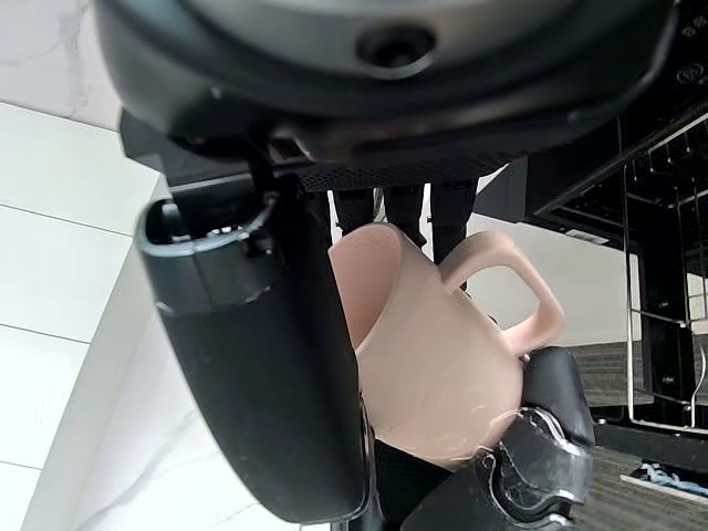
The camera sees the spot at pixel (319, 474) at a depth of 7 cm.
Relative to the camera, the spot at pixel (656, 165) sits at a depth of 40 cm.
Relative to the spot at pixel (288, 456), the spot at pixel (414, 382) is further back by 5 cm.
